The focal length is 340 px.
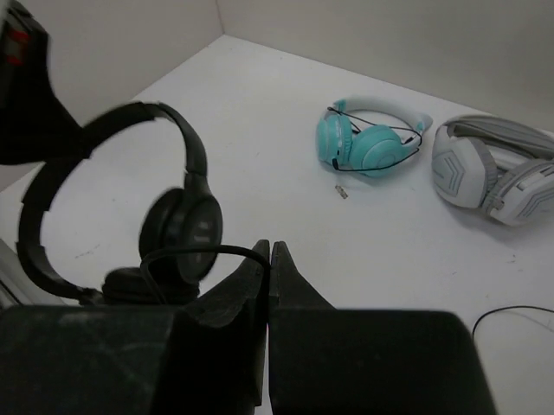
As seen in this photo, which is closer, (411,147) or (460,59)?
(411,147)

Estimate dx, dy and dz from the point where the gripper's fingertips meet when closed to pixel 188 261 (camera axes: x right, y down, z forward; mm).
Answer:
(-62, 21, 91)

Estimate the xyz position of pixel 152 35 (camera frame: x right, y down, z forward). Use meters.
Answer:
(-0.295, -0.380, 0.754)

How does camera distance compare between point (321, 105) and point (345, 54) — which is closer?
point (321, 105)

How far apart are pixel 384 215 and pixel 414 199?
0.058 m

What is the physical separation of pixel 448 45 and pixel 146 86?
64.6cm

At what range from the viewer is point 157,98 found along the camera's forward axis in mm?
762

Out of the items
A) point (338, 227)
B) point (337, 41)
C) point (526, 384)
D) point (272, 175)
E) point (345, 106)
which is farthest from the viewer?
point (337, 41)

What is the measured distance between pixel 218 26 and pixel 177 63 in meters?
0.163

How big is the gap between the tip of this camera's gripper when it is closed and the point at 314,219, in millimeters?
384

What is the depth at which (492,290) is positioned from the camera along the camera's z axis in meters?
0.438

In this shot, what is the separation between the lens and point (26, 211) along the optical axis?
0.271 m

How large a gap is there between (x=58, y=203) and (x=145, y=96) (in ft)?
1.025

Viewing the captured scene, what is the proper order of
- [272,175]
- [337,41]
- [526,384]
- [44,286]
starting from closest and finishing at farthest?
1. [44,286]
2. [526,384]
3. [272,175]
4. [337,41]

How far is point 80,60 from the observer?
65.6cm

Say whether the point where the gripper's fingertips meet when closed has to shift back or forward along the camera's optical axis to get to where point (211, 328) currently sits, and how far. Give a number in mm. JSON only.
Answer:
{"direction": "back", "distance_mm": 107}

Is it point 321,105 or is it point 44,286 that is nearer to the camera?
point 44,286

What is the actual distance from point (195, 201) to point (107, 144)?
54.0cm

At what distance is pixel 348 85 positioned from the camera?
2.377 feet

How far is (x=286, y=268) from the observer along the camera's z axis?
0.356 ft

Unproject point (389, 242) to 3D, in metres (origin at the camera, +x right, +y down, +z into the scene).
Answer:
(0.152, 0.055, 0.493)

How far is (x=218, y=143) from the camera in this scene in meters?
0.654

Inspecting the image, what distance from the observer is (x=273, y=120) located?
678 millimetres

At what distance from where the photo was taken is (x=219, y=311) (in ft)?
0.242

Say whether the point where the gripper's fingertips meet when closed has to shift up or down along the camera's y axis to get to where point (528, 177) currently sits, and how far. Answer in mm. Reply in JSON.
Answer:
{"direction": "up", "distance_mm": 53}

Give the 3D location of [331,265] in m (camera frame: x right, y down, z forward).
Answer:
(0.067, 0.086, 0.480)

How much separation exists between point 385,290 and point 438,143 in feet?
0.785
